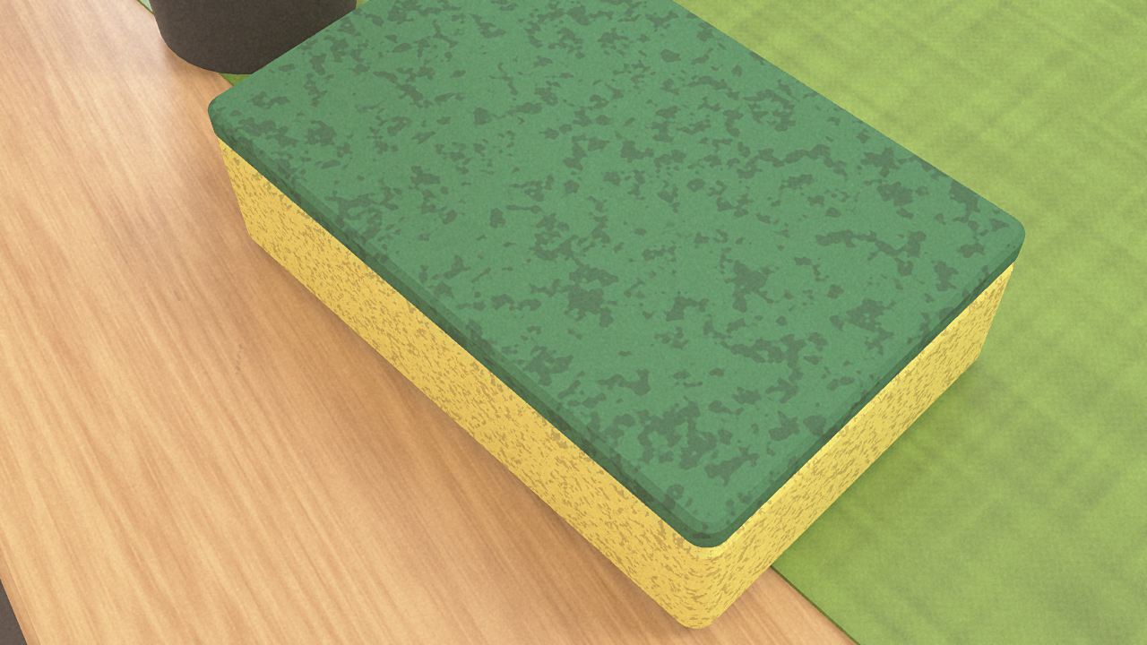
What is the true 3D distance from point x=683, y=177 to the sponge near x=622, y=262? A string stretched from point x=683, y=177 to the sponge near x=622, y=262 would measure 1.8 centimetres.
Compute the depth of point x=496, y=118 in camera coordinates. The estimated depth of point x=496, y=118 from the camera is 20.8 centimetres.
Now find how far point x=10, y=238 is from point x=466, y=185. Point x=10, y=238 lies at a distance from point x=466, y=185 of about 9.3 centimetres.
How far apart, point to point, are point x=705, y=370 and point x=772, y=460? Point x=772, y=460 lies at a distance from point x=705, y=370 of about 1.6 centimetres.
